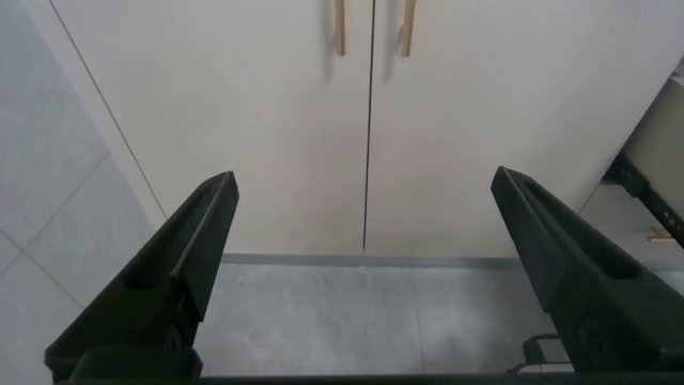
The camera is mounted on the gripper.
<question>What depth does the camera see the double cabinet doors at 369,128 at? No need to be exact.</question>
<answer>Approximately 52 centimeters.</answer>
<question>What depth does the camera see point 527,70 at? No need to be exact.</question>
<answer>Approximately 44 centimeters.</answer>
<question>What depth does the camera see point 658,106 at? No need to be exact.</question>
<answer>Approximately 47 centimeters.</answer>
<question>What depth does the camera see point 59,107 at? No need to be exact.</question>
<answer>Approximately 47 centimeters.</answer>
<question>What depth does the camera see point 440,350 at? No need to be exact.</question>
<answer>Approximately 70 centimeters.</answer>
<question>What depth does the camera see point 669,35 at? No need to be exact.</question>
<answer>Approximately 40 centimeters.</answer>
